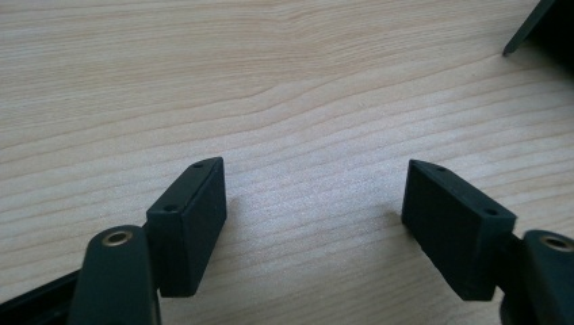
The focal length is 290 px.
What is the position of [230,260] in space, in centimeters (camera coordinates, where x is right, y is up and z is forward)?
(-1.9, -3.3, 10.0)

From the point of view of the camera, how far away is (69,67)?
0.143m

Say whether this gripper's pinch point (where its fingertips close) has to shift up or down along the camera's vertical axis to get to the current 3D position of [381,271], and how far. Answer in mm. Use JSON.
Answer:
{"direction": "down", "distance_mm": 29}

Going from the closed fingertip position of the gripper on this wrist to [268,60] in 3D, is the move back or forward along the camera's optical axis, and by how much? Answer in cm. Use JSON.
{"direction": "forward", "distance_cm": 3.4}

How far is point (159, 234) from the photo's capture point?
0.064 meters

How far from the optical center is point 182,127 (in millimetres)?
126

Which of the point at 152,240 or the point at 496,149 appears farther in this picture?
the point at 496,149

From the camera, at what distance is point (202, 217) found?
7.3 centimetres

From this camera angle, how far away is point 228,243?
10.3cm

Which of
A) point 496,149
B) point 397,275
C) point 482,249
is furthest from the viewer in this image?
point 496,149

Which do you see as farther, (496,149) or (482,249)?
(496,149)

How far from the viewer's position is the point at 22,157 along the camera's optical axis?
118 millimetres

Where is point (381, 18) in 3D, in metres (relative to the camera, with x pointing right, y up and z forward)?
(0.053, 0.081, 0.165)

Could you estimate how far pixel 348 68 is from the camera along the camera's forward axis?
14.5 cm

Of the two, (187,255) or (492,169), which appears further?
(492,169)

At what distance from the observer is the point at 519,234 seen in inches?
4.17

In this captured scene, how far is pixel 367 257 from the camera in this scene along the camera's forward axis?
0.101 m

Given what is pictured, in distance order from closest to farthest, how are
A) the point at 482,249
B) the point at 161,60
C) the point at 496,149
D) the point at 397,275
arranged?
the point at 482,249
the point at 397,275
the point at 496,149
the point at 161,60

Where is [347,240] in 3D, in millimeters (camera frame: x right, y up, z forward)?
(21, -27, 104)

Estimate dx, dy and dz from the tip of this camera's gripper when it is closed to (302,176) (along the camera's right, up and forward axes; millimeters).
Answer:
(-4, 2, 2)

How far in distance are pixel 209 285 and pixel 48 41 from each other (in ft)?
0.505

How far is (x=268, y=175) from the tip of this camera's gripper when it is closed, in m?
0.017

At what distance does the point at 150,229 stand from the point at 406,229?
0.085m

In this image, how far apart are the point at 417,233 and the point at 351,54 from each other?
97 mm

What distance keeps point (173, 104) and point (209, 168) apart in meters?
0.063

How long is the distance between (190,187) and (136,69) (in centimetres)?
10.0

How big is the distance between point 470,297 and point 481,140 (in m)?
0.081
